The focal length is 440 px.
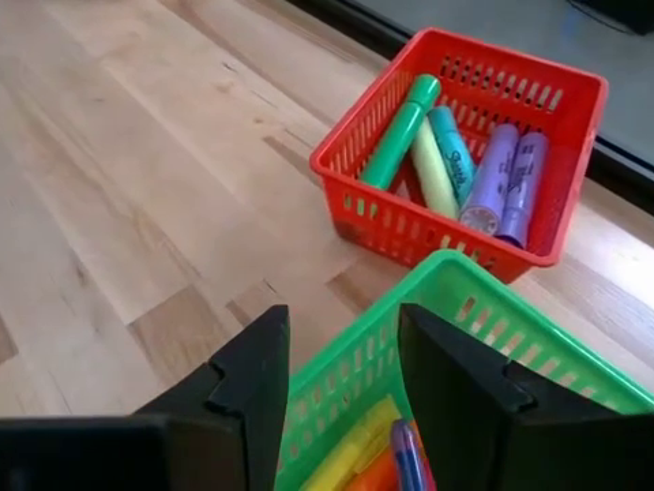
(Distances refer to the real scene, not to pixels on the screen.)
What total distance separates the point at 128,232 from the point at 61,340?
6.7cm

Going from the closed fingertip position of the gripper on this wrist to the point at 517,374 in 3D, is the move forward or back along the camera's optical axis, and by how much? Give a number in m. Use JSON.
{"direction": "back", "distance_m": 0.039}

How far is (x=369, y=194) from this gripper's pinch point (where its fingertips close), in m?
0.097

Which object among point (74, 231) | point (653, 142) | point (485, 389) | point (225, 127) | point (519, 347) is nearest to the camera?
point (485, 389)

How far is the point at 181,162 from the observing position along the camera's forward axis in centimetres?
27.9

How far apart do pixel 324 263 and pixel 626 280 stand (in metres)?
0.162

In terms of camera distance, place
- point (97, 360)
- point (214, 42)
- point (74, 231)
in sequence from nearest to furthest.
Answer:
point (97, 360), point (74, 231), point (214, 42)

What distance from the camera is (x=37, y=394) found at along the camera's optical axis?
18.8cm

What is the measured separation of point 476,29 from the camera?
6.928 feet

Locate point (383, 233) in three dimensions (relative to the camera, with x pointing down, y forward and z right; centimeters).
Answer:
(-0.6, 22.2, 2.8)

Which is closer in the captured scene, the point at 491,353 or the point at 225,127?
the point at 491,353

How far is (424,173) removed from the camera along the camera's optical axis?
0.260 metres

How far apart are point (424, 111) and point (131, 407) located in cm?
22.5

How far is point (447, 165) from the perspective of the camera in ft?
0.874

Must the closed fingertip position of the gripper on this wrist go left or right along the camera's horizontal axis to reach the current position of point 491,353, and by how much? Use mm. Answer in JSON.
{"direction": "right", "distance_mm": 23}

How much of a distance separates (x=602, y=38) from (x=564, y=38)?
180mm

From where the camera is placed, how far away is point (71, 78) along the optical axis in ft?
1.073

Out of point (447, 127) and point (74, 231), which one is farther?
point (447, 127)

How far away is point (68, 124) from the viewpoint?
295mm

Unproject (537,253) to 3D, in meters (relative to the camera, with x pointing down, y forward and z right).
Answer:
(0.003, 0.189, 0.088)

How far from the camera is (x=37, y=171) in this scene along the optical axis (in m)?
0.268

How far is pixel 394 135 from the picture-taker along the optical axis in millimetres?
259

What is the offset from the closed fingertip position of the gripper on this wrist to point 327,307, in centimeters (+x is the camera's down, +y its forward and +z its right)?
(1.3, 11.3, -0.6)

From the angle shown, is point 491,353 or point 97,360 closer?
point 491,353

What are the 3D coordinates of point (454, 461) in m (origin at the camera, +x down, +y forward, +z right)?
(0.037, 0.076, 0.022)

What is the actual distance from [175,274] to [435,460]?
0.178 meters

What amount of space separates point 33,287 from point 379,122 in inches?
8.15
